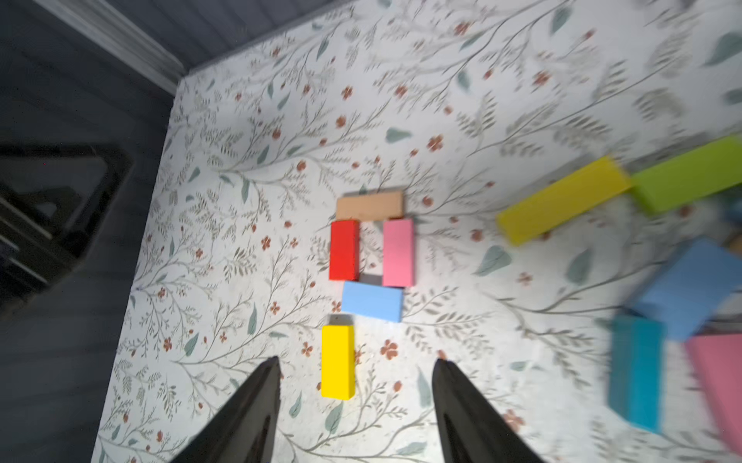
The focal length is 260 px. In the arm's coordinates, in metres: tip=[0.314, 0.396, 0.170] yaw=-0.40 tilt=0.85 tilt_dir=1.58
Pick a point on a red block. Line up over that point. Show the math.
Red block: at (344, 250)
Spot straight below the gripper: (434, 339)
Error right in the picture ≈ -0.085 m
Error up in the picture ≈ 0.081 m
Picture right, in the arm's axes = (cos(yaw), sin(yaw)) = (cos(-0.40), sin(-0.40)) = (0.921, -0.389)
Picture up, in the arm's axes = (-sin(yaw), cos(yaw)) = (0.389, 0.921)
Move = error right · picture right + error up · picture up = -0.085 · (0.921, -0.389) + 0.081 · (0.389, 0.921) = (-0.047, 0.108) m
Target = tip + move = (0.314, 0.396) + (-0.047, 0.108) = (0.267, 0.504) m
Distance to move = √((-0.047)² + 0.108²) = 0.118 m
Lined up already (within 0.02 m)? 0.118 ≥ 0.02, so no
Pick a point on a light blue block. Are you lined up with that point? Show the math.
Light blue block: at (372, 300)
Spot straight below the gripper: (434, 339)
Error right in the picture ≈ -0.054 m
Error up in the picture ≈ 0.033 m
Picture right, in the arm's axes = (cos(yaw), sin(yaw)) = (cos(-0.40), sin(-0.40)) = (0.921, -0.389)
Picture up, in the arm's axes = (-sin(yaw), cos(yaw)) = (0.389, 0.921)
Move = error right · picture right + error up · picture up = -0.054 · (0.921, -0.389) + 0.033 · (0.389, 0.921) = (-0.037, 0.051) m
Target = tip + move = (0.314, 0.396) + (-0.037, 0.051) = (0.277, 0.447) m
Distance to move = √((-0.037)² + 0.051²) = 0.063 m
Lined up (within 0.02 m)? 0.063 ≥ 0.02, so no
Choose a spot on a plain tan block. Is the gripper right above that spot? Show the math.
Plain tan block: at (369, 205)
Spot straight below the gripper: (434, 339)
Error right in the picture ≈ -0.056 m
Error up in the picture ≈ 0.125 m
Picture right, in the arm's axes = (cos(yaw), sin(yaw)) = (cos(-0.40), sin(-0.40)) = (0.921, -0.389)
Picture up, in the arm's axes = (-sin(yaw), cos(yaw)) = (0.389, 0.921)
Move = error right · picture right + error up · picture up = -0.056 · (0.921, -0.389) + 0.125 · (0.389, 0.921) = (-0.003, 0.137) m
Target = tip + move = (0.314, 0.396) + (-0.003, 0.137) = (0.311, 0.533) m
Distance to move = √((-0.003)² + 0.137²) = 0.137 m
Lined up (within 0.02 m)? 0.137 ≥ 0.02, so no
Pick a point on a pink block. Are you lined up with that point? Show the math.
Pink block: at (398, 253)
Spot straight below the gripper: (434, 339)
Error right in the picture ≈ -0.026 m
Error up in the picture ≈ 0.074 m
Picture right, in the arm's axes = (cos(yaw), sin(yaw)) = (cos(-0.40), sin(-0.40)) = (0.921, -0.389)
Picture up, in the arm's axes = (-sin(yaw), cos(yaw)) = (0.389, 0.921)
Move = error right · picture right + error up · picture up = -0.026 · (0.921, -0.389) + 0.074 · (0.389, 0.921) = (0.005, 0.078) m
Target = tip + move = (0.314, 0.396) + (0.005, 0.078) = (0.319, 0.474) m
Distance to move = √(0.005² + 0.078²) = 0.078 m
Lined up (within 0.02 m)? 0.078 ≥ 0.02, so no
